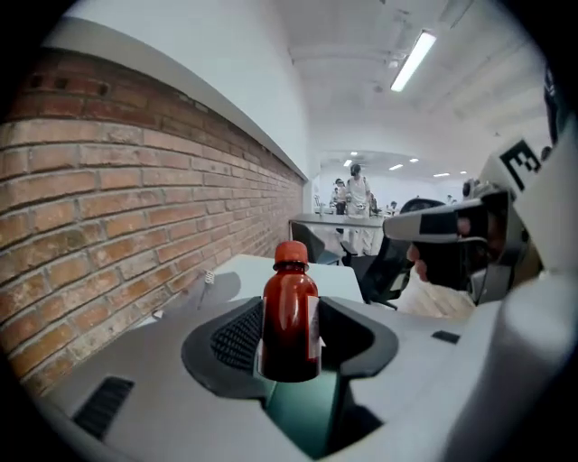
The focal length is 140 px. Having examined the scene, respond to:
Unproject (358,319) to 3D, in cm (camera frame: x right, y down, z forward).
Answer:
(4.1, 5.1, 6.6)

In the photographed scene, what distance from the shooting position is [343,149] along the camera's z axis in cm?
259.4

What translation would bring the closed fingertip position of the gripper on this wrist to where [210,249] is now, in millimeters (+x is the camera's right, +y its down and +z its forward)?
(-351, 25, 446)

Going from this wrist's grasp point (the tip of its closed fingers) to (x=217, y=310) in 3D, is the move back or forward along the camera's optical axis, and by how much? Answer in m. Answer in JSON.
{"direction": "back", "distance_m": 0.034}

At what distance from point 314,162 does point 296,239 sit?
7.149 ft

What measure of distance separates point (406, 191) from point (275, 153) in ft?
18.394

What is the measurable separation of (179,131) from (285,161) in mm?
1107

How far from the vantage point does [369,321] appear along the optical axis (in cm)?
6.2

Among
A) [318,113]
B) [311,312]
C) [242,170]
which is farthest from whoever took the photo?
[318,113]

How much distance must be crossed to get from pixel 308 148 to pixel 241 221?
2.415 metres

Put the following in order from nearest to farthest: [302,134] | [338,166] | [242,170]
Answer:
[242,170] → [302,134] → [338,166]

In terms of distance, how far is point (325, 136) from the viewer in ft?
8.493

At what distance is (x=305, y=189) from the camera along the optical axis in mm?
3016

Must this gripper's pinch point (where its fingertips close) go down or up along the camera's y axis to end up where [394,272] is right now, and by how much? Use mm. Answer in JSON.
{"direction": "down", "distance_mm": 234}

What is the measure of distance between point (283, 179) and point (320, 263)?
1.016 meters

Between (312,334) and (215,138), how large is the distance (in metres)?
0.733

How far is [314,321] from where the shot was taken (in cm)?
9.7

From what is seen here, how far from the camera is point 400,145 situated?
7.368 feet

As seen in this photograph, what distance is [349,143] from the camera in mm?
2519

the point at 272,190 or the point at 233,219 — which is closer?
the point at 233,219

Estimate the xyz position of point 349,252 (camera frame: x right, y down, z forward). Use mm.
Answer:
(516, 171, 1077)

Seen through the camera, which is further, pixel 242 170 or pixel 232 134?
pixel 242 170

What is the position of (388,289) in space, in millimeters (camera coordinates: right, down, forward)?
(775, 443, 867)

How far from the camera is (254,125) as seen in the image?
1.910 ft

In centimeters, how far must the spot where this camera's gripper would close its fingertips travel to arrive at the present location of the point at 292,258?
3.2

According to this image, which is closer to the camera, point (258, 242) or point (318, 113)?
point (258, 242)

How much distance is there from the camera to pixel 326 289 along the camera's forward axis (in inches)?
18.50
